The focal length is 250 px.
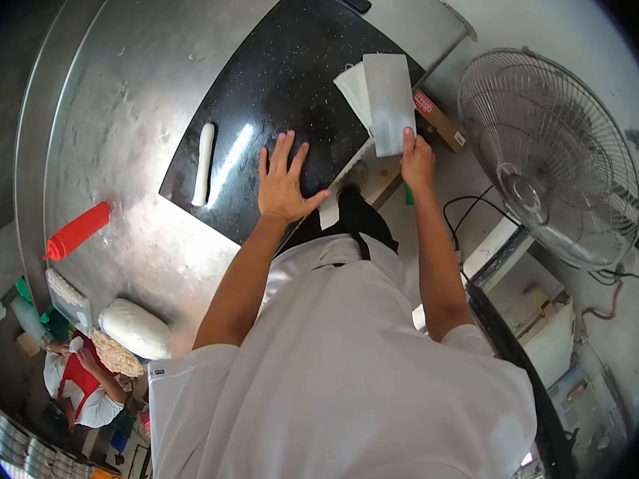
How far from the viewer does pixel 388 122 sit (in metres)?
0.419

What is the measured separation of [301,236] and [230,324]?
965 millimetres

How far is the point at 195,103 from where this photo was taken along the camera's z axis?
40.2 cm

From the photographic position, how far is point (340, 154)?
0.456 meters

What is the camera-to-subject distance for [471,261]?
61.9 centimetres

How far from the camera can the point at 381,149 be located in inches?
17.52

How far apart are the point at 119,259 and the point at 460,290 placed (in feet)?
2.848

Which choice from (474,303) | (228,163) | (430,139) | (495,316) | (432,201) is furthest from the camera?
(430,139)

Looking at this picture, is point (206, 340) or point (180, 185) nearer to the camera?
point (206, 340)

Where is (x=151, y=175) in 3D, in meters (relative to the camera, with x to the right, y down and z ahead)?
(-0.388, -0.152, 0.459)

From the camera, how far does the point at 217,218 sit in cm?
50.1

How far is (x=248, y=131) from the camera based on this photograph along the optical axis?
0.417 meters

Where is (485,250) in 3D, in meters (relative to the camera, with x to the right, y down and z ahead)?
(0.506, 0.029, 0.620)

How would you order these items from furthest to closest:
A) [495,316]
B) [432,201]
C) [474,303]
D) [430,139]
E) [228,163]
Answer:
1. [430,139]
2. [474,303]
3. [495,316]
4. [228,163]
5. [432,201]

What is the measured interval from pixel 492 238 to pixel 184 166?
85.3cm

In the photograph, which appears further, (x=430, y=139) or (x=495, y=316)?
(x=430, y=139)

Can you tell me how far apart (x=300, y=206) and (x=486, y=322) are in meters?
0.578

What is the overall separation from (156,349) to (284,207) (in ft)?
2.045

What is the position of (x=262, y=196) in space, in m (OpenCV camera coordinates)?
(-0.110, -0.085, 0.461)

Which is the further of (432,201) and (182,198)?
(182,198)

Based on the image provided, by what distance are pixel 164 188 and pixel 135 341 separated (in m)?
0.508

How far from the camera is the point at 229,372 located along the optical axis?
0.196 metres

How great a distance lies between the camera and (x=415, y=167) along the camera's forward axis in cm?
40.8
